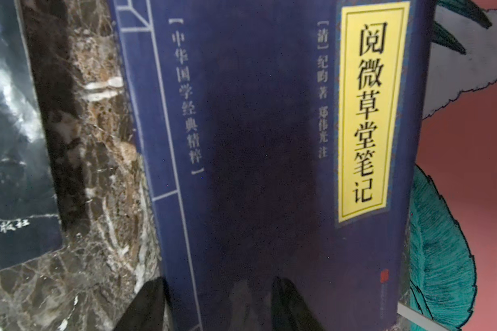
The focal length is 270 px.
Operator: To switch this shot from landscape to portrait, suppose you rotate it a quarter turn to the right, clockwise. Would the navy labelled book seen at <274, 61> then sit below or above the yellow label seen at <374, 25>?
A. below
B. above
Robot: B
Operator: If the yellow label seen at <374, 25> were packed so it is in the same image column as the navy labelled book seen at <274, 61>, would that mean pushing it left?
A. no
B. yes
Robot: B
